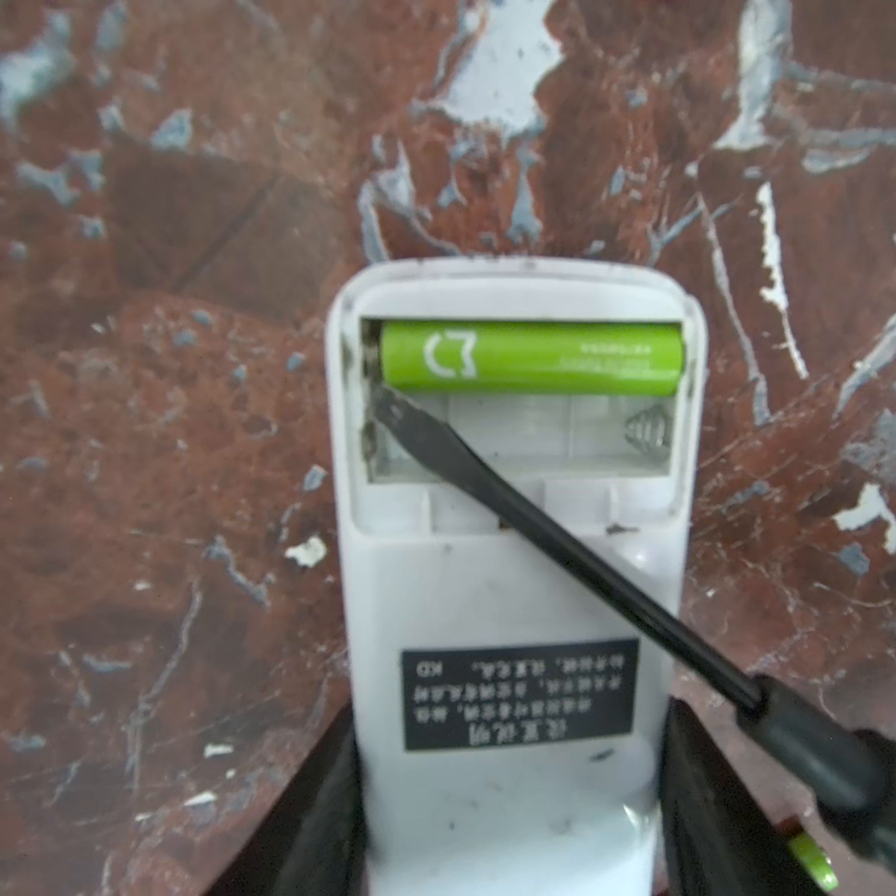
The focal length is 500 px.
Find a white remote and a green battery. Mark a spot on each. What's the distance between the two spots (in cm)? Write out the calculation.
White remote: at (504, 590), depth ≈ 7.4 cm
Green battery: at (532, 356), depth ≈ 6.9 cm
Gap across the image ≈ 3.2 cm
Depth gap = 7.4 − 6.9 = 0.5 cm
Total distance = √(gap across the image² + depth gap²) = √(3.2² + 0.5²) = 3.2 cm
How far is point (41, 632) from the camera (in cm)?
8.4
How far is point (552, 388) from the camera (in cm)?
7.1
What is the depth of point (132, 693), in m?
0.089
